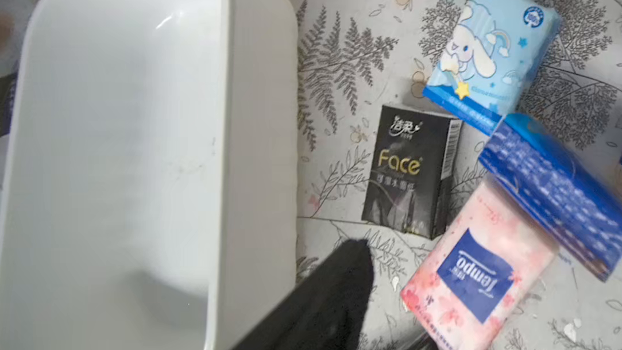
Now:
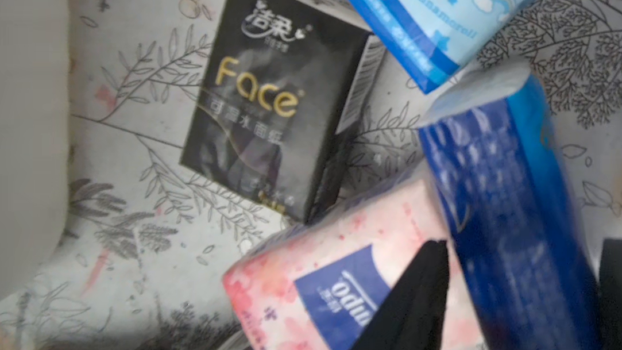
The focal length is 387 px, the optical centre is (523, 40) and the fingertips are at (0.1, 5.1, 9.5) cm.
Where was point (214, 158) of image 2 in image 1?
[380, 210]
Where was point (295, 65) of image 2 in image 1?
[416, 145]
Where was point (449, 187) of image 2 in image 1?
[499, 173]
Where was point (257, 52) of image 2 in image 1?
[397, 143]
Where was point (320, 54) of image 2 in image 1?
[428, 135]
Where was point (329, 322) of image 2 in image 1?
[461, 287]
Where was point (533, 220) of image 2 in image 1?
[544, 164]
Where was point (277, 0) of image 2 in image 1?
[404, 114]
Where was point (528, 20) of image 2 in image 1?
[534, 94]
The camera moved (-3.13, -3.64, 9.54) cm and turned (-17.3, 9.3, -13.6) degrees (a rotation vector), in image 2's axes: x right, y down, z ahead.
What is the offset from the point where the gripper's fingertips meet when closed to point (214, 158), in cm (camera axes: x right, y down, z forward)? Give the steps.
In image 1: (380, 210)
Lens distortion: small, but non-square pixels can throw off triangulation
Depth by eye: about 12.0 cm
Right of the camera: about -9.6 cm
Down from the camera: about 3.4 cm
Offset = (right, down, depth) - fingertips = (-9.6, 3.4, 12.0) - (0.1, 5.1, 9.5) = (-9.7, -1.7, 2.5) cm
Between the fingers? no
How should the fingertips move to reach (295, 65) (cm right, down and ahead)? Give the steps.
In image 1: (416, 145)
Lens distortion: small, but non-square pixels can throw off triangulation
Depth by eye: about 11.5 cm
Right of the camera = (x - centre x) * depth / focal length = (295 - 523) * 11.5 / 387 = -6.8 cm
Down from the camera = (y - centre y) * depth / focal length = (65 - 40) * 11.5 / 387 = 0.7 cm
Offset = (right, down, depth) - fingertips = (-6.8, 0.7, 11.5) - (0.1, 5.1, 9.5) = (-6.9, -4.4, 2.0) cm
Between the fingers? no
